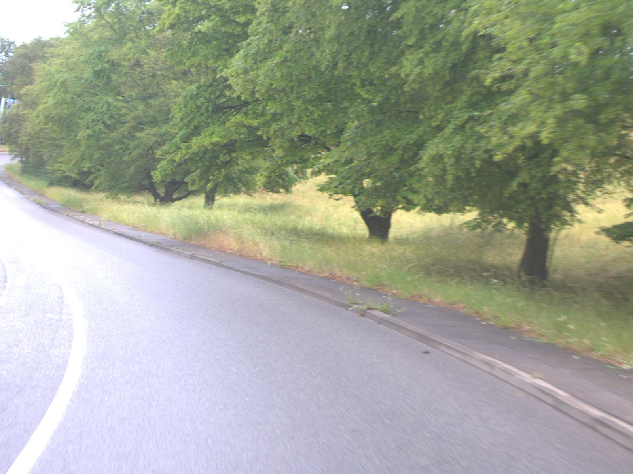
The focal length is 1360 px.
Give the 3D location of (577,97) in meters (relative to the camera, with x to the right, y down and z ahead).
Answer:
(2.71, -1.44, 14.13)

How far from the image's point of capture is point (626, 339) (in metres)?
13.4

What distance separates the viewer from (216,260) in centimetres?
3136

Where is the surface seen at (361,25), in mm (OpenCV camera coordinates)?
(817, -3843, 24772)

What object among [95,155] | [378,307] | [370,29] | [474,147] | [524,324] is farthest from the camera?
[95,155]

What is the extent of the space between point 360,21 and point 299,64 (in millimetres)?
1384

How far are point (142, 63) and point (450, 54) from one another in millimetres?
45840

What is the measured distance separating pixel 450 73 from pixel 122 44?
4921cm

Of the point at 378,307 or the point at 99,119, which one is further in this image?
the point at 99,119

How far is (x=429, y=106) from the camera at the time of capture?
2495cm

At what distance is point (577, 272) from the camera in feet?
104

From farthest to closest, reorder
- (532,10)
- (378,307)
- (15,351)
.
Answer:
(378,307) > (532,10) > (15,351)

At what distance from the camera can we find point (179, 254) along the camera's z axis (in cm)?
3389

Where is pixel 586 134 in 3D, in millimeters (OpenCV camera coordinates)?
(2759, -1039, 13892)

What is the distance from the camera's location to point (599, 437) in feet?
30.7

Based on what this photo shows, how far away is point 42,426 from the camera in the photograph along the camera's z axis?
9.37 meters

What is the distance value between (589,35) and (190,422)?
6514 millimetres

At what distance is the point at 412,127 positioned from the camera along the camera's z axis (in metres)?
24.7

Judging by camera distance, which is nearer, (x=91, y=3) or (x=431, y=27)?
(x=431, y=27)

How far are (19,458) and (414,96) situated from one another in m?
17.8

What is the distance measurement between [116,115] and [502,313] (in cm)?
5255

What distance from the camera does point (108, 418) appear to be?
9.78 meters

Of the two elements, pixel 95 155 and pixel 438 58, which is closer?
pixel 438 58
